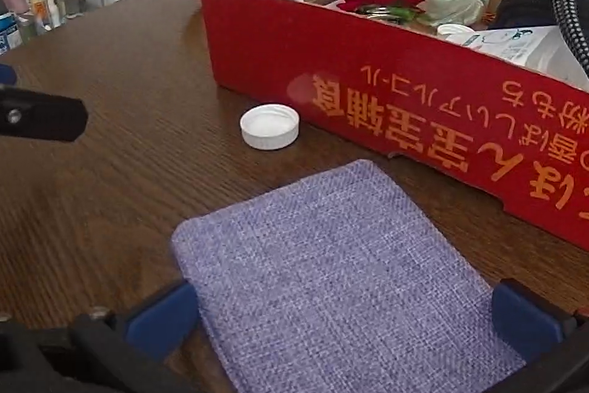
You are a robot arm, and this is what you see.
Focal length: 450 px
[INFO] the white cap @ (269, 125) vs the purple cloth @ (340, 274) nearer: the purple cloth
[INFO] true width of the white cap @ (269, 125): 3.1 cm
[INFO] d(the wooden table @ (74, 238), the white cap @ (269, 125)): 11.1 cm
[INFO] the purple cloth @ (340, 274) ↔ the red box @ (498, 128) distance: 8.1 cm
